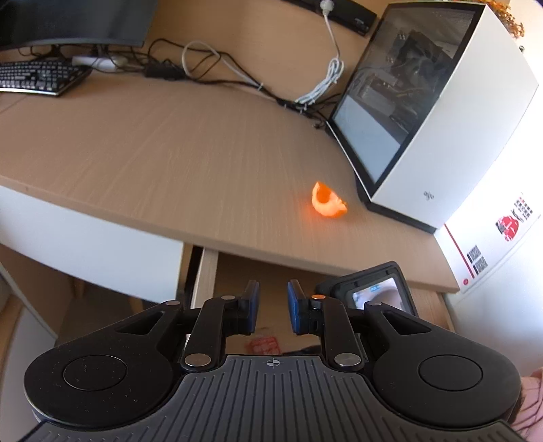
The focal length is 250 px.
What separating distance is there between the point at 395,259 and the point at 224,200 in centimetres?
27.1

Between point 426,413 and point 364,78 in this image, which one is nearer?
point 426,413

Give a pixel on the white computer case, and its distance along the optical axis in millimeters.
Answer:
(441,119), 288 millimeters

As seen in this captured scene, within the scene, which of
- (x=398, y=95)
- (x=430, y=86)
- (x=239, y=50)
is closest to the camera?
(x=430, y=86)

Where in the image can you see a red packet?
(265, 345)

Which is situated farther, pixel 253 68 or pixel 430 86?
pixel 253 68

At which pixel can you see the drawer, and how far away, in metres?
[207,272], 0.268 metres

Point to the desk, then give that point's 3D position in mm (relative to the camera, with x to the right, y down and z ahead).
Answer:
[170,153], at (-156, -116, 356)

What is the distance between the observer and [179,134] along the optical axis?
40.2 cm

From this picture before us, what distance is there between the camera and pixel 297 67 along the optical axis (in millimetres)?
587

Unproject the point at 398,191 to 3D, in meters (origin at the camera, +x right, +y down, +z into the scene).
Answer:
(0.211, -0.064, 0.386)

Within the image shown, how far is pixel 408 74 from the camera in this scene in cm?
32.4

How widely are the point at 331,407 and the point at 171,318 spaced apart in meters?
0.061

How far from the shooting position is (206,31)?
0.499 m

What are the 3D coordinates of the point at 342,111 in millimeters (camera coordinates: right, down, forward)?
(172, -287, 557)

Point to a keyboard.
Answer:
(37,77)

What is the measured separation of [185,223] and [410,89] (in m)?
0.389

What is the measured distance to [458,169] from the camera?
352 millimetres

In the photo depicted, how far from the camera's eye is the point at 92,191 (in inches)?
10.10

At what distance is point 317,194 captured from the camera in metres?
0.369

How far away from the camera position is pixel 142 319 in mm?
79

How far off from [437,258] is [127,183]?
53.7 centimetres
